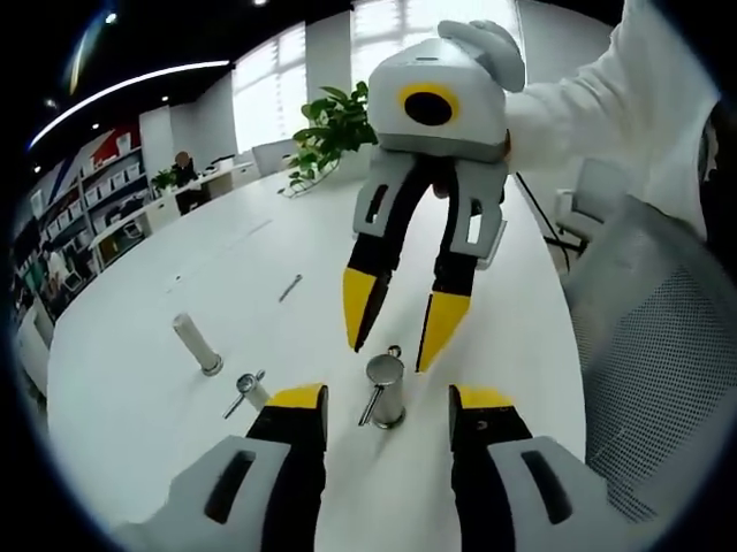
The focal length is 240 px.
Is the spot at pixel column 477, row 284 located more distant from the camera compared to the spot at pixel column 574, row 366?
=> Yes.
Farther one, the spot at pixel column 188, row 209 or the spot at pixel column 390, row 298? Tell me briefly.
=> The spot at pixel column 188, row 209 is farther.
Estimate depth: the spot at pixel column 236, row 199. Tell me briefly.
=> It's 74.5 centimeters away.
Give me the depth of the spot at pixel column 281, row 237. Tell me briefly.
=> It's about 42.1 centimeters away.
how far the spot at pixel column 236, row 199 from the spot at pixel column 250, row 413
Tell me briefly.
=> The distance is about 84.1 centimeters.
